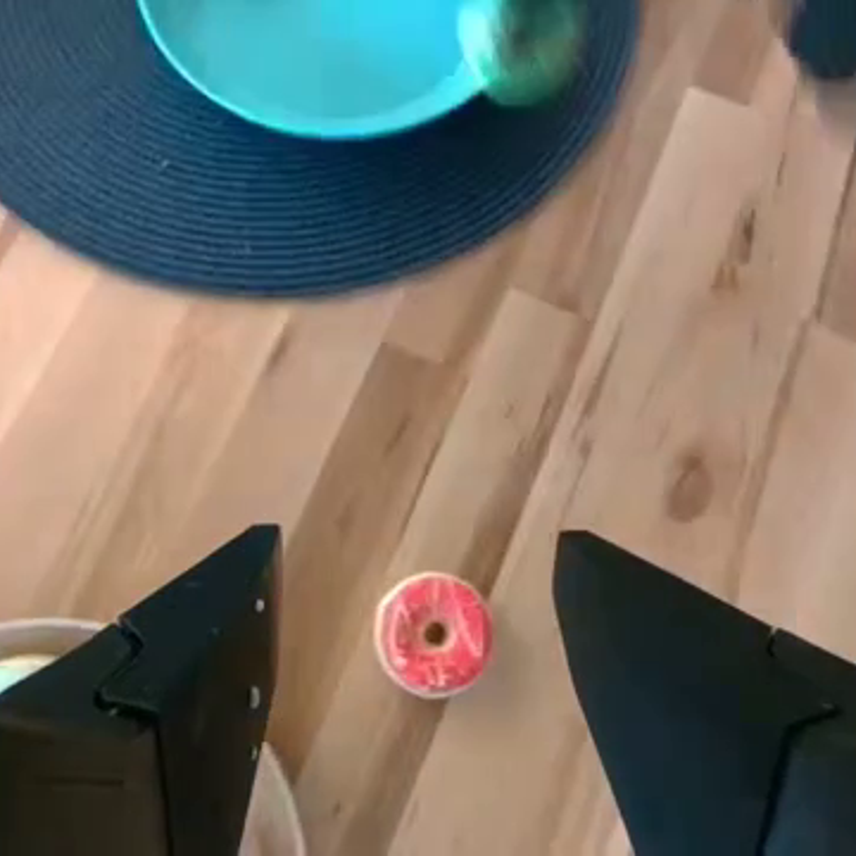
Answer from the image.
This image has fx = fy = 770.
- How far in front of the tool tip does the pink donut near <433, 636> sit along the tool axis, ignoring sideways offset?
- about 17.3 centimetres
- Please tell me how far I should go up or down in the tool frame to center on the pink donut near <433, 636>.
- down: 13.0 centimetres
